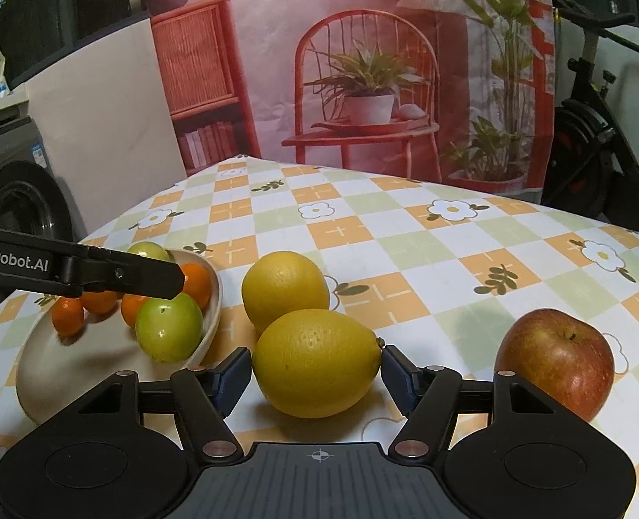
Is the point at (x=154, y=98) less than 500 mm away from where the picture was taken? No
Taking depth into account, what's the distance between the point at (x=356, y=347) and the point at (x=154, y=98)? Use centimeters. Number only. 117.1
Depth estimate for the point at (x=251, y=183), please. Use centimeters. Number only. 48.2
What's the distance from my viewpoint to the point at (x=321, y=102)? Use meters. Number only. 0.797
